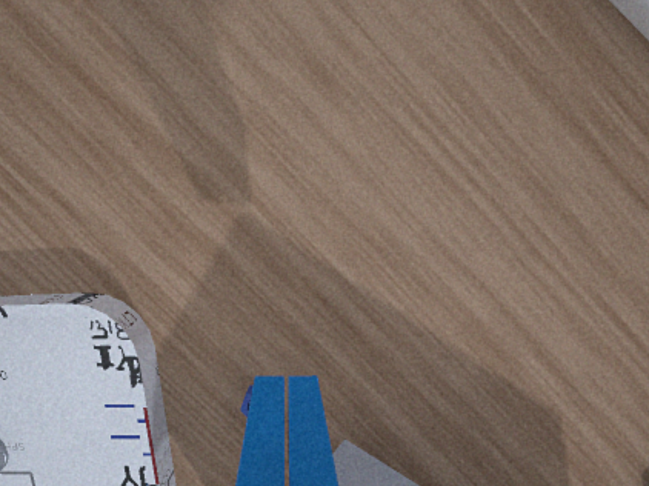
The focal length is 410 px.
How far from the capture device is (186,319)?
0.152 metres

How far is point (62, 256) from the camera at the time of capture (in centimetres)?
14.9

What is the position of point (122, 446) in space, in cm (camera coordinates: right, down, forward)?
(-8.5, 8.6, 15.8)

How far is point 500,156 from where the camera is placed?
141mm

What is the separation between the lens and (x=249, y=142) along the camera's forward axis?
0.141 m

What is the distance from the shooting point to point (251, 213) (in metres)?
0.145

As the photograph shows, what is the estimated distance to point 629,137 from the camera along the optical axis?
5.51 inches

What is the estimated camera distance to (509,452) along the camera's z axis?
15.9 centimetres

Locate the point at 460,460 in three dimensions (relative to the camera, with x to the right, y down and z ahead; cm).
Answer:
(5.3, 8.6, 16.0)

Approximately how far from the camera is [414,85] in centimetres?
13.8

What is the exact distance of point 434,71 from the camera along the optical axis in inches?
5.41

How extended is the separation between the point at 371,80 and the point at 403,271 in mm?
64

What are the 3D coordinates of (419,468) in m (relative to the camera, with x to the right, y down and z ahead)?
(0.037, 0.090, 0.161)
